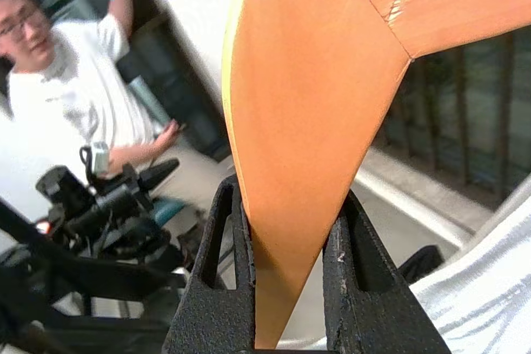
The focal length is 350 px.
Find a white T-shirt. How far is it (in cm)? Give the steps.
Pixel: (76, 107)
Endpoints: (13, 114), (121, 78)
Span in the image = √((121 − 13)² + (114 − 78)²) = 114 px
True span ≈ 39.1 cm
Distance from the camera = focal length × true span ÷ span in the image = 350 × 39.1 ÷ 114 = 120.0 cm
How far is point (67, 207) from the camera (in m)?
0.556
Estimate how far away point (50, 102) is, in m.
1.146
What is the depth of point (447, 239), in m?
1.323
